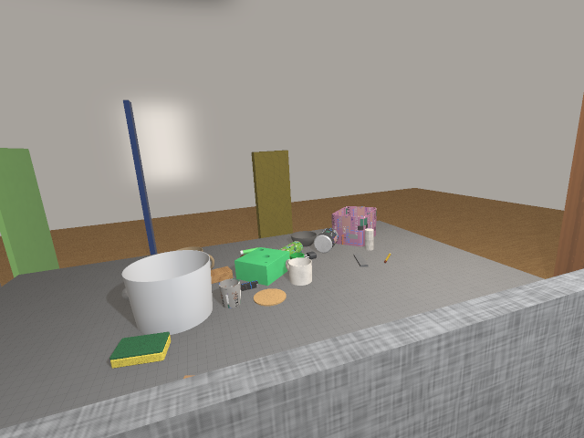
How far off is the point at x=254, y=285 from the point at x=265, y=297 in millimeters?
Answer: 75 millimetres
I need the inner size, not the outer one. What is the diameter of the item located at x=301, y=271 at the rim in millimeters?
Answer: 69 millimetres
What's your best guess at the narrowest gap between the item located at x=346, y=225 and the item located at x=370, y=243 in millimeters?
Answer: 19 millimetres
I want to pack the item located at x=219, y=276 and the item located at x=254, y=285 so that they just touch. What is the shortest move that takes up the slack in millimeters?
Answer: 91 millimetres
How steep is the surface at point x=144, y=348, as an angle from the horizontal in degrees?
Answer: 1°
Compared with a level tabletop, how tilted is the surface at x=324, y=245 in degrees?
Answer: 90°
